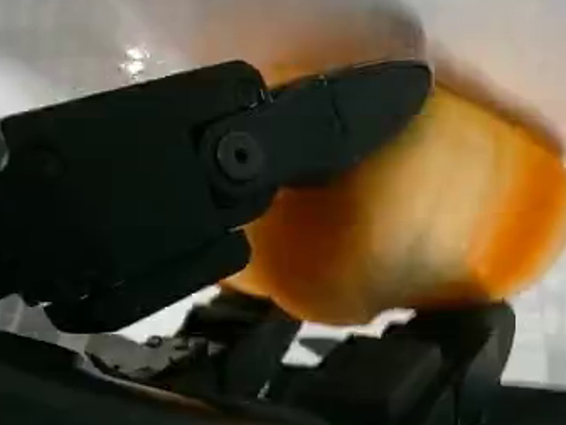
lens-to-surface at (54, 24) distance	0.154 m
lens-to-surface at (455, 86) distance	0.139 m
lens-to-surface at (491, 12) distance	0.117 m
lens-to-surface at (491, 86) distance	0.136 m
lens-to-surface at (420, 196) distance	0.115 m
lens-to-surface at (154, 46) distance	0.152 m
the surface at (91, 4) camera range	0.143 m
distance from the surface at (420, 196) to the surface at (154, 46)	0.071 m
